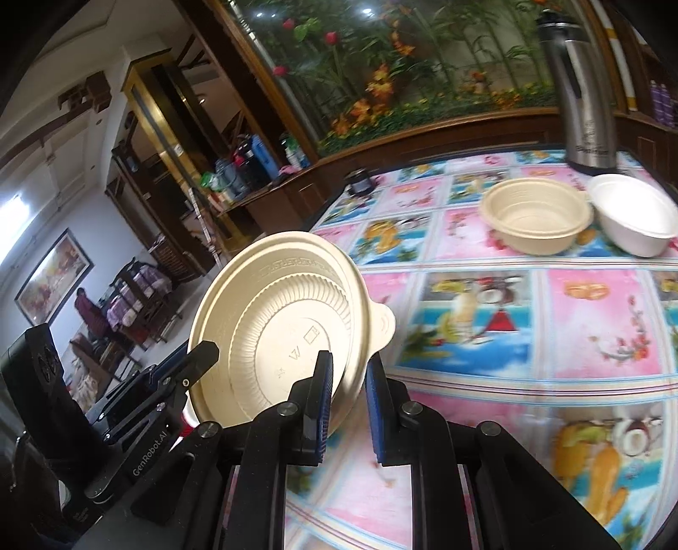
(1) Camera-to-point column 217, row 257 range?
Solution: 2.04 m
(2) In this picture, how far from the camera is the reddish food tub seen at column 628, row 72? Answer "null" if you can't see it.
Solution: null
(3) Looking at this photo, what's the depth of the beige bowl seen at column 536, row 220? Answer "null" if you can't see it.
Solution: 0.28 m
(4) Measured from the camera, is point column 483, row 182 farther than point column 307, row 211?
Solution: No
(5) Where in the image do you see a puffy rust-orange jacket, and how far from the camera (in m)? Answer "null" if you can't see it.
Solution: null
